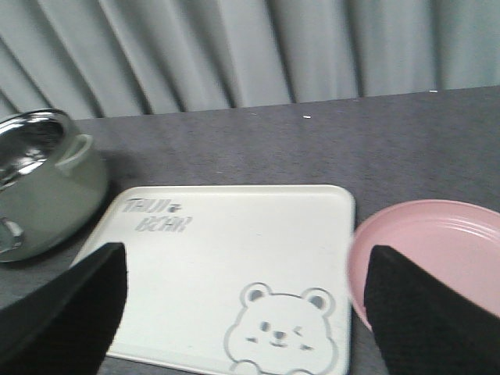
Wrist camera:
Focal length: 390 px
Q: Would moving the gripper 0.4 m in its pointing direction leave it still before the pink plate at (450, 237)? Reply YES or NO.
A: NO
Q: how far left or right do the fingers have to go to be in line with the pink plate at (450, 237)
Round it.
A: The TCP must translate sideways to align with the pink plate at (450, 237), by 0.23 m to the right.
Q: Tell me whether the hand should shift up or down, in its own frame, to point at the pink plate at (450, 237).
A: For pointing at the pink plate at (450, 237), the required vertical shift in the gripper frame is down.
